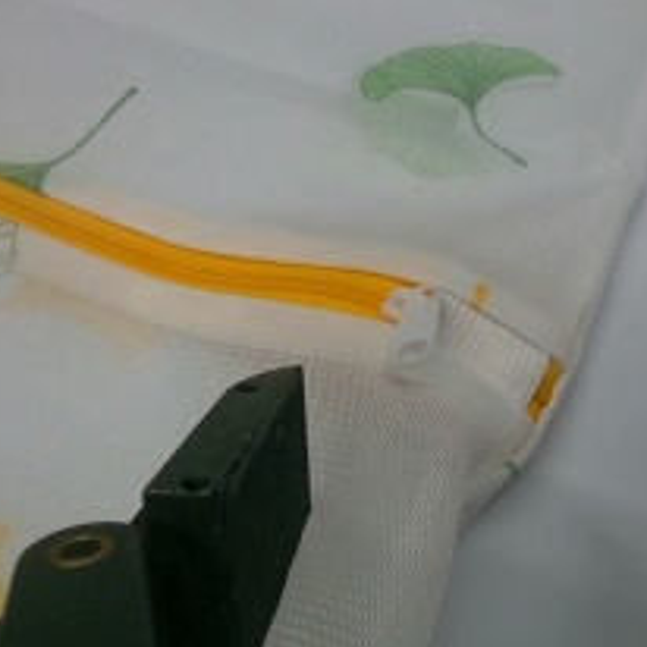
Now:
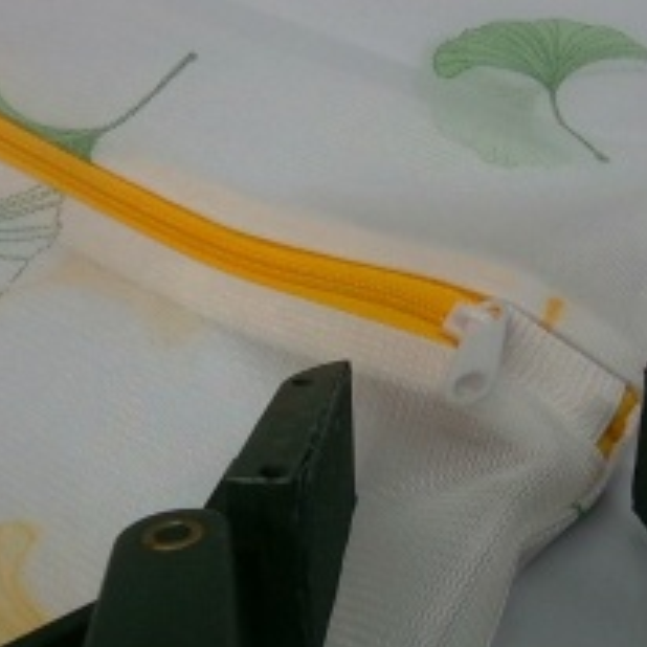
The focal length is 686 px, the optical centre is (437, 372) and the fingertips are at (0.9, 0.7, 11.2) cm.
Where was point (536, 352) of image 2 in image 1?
[468, 329]
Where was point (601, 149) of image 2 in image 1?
[519, 155]
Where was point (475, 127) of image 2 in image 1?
[403, 143]
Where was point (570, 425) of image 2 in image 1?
[501, 392]
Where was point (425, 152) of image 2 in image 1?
[360, 168]
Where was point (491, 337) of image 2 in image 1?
[427, 316]
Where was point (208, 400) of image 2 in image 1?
[168, 402]
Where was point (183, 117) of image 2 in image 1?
[127, 149]
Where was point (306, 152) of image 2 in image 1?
[247, 174]
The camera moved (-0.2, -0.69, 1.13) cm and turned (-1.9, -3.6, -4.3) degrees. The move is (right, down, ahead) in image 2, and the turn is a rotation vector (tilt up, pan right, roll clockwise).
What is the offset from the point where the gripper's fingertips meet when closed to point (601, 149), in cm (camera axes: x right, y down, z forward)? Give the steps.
Match in image 1: (519, 155)
Lens distortion: small
With the camera's turn undone = (519, 155) rotated by (1.9, 3.6, 4.3) degrees = (582, 136)
Parallax in x = 582 - 601 = -19 px
Pixels from centre = 582 - 437 = 145 px
Depth = (focal length · move right - pixels from centre · move ahead) / parallax = (686 · (-0.2) - 145 · 1.13) / (-19) = (-137.2 - 163.85) / (-19) = -301.05 / (-19) = 15.8 cm
Right of the camera = (x - centre x) · depth / focal length = (601 - 437) · 15.8 / 686 = 3.8 cm
Down from the camera = (y - centre y) · depth / focal length = (149 - 372) · 15.8 / 686 = -5.1 cm
Offset = (right, down, depth) - fingertips = (3.8, -5.1, 15.8) - (0.9, 0.7, 11.2) = (2.9, -5.8, 4.6) cm
Would the fingertips close on that exact spot? no
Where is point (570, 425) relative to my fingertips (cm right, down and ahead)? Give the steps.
Match in image 1: (501, 392)
Lens distortion: small
With the camera's turn undone = (501, 392) rotated by (1.9, 3.6, 4.3) degrees = (544, 376)
Parallax in y = 376 - 425 = -49 px
Pixels from centre = 376 - 372 = 4 px
Depth = (focal length · move down - pixels from centre · move ahead) / parallax = (686 · (-0.69) - 4 · 1.13) / (-49) = (-473.34 - 4.52) / (-49) = -477.86 / (-49) = 9.8 cm
Right of the camera = (x - centre x) · depth / focal length = (570 - 437) · 9.8 / 686 = 1.9 cm
Down from the camera = (y - centre y) · depth / focal length = (425 - 372) · 9.8 / 686 = 0.8 cm
Offset = (right, down, depth) - fingertips = (1.9, 0.8, 9.8) - (0.9, 0.7, 11.2) = (1.0, 0.1, -1.4) cm
Would the fingertips close on that exact spot? yes
